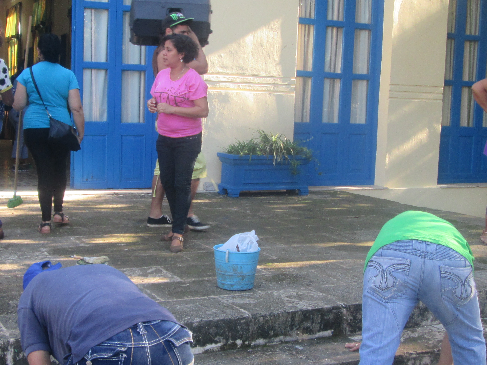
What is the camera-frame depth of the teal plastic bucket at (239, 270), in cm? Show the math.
Edge pixels: (222, 244), (222, 288)
Actual span parallel to the image plane ≈ 26.3 cm
Span in the image = 288 - 244 = 44 px
Focal length ≈ 680 px
Distance = focal length * actual span / span in the image = 680 * 26.3 / 44 = 406.5 cm
